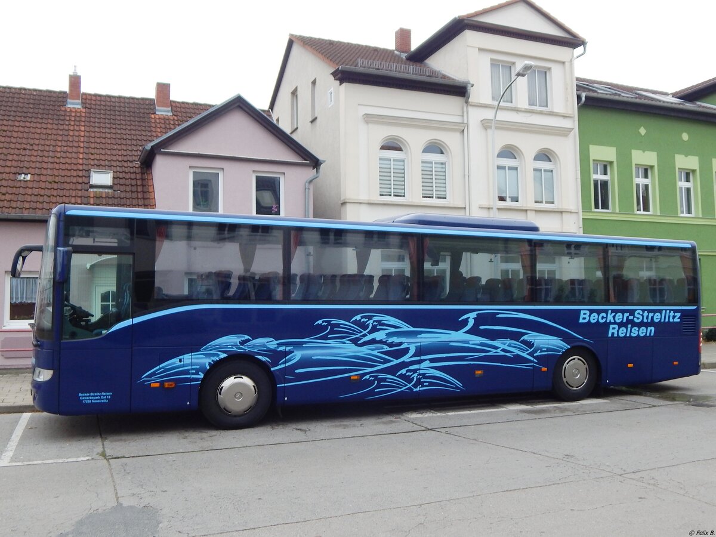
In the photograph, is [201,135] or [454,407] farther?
[201,135]

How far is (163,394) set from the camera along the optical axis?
30.0ft

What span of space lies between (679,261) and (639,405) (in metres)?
3.27

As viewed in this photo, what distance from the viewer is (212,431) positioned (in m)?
9.52

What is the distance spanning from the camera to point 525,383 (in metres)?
11.8

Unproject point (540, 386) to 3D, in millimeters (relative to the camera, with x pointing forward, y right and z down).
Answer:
(11977, 3133, 2029)

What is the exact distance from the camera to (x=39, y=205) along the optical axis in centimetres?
1645

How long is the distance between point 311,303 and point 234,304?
1.11 meters

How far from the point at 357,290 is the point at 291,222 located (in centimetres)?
140

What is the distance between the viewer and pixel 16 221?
1617 cm

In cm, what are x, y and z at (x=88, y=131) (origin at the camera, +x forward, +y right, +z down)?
(1959, -757, -384)

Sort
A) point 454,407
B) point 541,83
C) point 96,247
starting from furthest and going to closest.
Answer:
point 541,83 → point 454,407 → point 96,247

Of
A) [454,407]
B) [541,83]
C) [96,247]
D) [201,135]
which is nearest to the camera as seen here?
[96,247]

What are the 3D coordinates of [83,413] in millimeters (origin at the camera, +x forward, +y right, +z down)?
(8766, -3445, 1814)

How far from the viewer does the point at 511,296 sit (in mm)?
11562

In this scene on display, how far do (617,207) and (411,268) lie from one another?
15.7 meters

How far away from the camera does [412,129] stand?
20.4 meters

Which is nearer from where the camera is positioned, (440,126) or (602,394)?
(602,394)

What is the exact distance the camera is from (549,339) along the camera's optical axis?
12.0m

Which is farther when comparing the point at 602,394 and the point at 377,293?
the point at 602,394

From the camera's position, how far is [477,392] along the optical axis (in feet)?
36.9

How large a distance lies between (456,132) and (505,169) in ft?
6.80

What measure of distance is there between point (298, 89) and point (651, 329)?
598 inches
